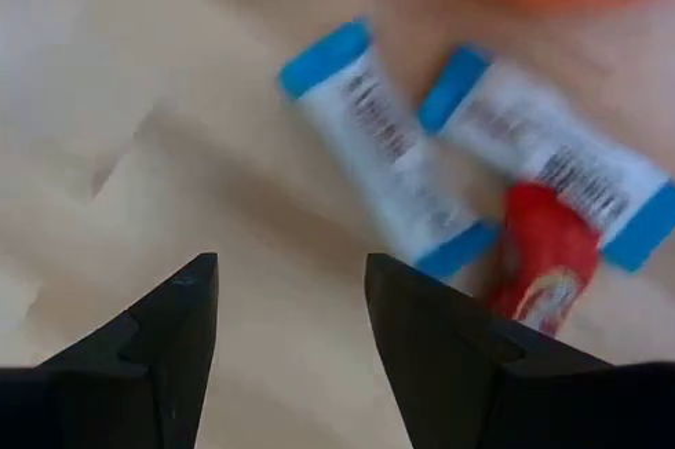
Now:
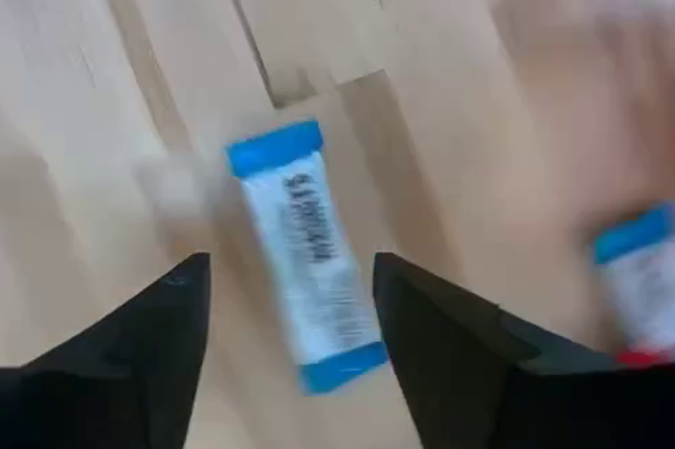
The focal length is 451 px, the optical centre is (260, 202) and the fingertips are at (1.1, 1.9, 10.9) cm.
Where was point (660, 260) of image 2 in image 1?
[488, 95]
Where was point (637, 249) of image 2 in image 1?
[466, 95]
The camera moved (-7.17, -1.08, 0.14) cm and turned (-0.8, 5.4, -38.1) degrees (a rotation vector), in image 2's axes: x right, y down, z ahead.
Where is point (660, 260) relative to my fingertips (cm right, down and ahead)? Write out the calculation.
Match in image 1: (488, 95)
Lens distortion: small
Corrected for the turn = (488, 95) rotated by (0.8, -5.4, 38.1) degrees = (458, 237)
Shift in x = 458 − 660 = -202 px
Pixels from centre = 458 − 260 = 198 px
Depth = (focal length × move right − pixels from centre × move ahead) / shift = (451 × (-7.17) − 198 × 0.14) / (-202) = (-3233.67 − 27.72) / (-202) = -3261.39 / (-202) = 16.1 cm
Right of the camera ≈ 14.5 cm
Down from the camera ≈ 2.1 cm
Offset = (right, down, depth) − fingertips = (14.5, 2.1, 16.1) − (1.1, 1.9, 10.9) = (13.4, 0.2, 5.2) cm
Between the fingers? no
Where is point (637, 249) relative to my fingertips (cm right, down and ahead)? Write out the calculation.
Match in image 1: (466, 95)
Lens distortion: small
Corrected for the turn = (466, 95) rotated by (0.8, -5.4, 38.1) degrees = (442, 224)
Shift in x = 442 − 637 = -195 px
Pixels from centre = 442 − 260 = 182 px
Depth = (focal length × move right − pixels from centre × move ahead) / shift = (451 × (-7.17) − 182 × 0.14) / (-195) = (-3233.67 − 25.48) / (-195) = -3259.15 / (-195) = 16.7 cm
Right of the camera ≈ 14.2 cm
Down from the camera ≈ 1.8 cm
Offset = (right, down, depth) − fingertips = (14.2, 1.8, 16.7) − (1.1, 1.9, 10.9) = (13.1, -0.1, 5.8) cm
Between the fingers? no
